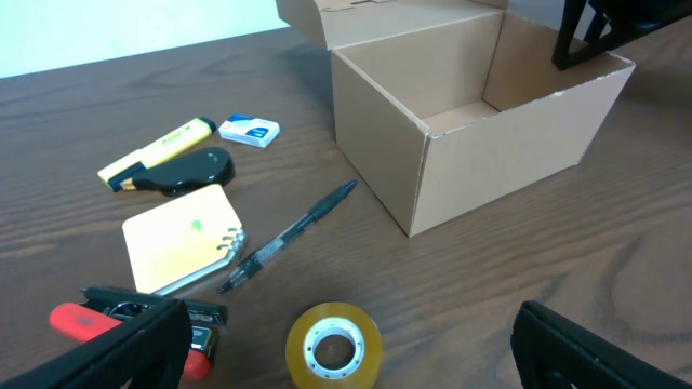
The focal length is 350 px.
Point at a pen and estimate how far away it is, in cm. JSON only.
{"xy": [251, 265], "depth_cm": 25.3}
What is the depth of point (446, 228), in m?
0.283
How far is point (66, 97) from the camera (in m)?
0.436
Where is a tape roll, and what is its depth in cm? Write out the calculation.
Location: (335, 319)
Opposite edges: (287, 345), (381, 345)
Size in the image = 381 − 287 = 94 px
Physical size ≈ 5.4 cm
Distance from the camera = focal length × physical size / size in the image = 350 × 5.4 / 94 = 20.1 cm
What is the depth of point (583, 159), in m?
0.337
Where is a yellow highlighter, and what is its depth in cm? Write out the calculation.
Location: (198, 129)
Opposite edges: (105, 182), (209, 120)
Size in the image = √((209 − 105)² + (182 − 120)²) = 121 px
Physical size ≈ 11.3 cm
Distance from the camera = focal length × physical size / size in the image = 350 × 11.3 / 121 = 32.7 cm
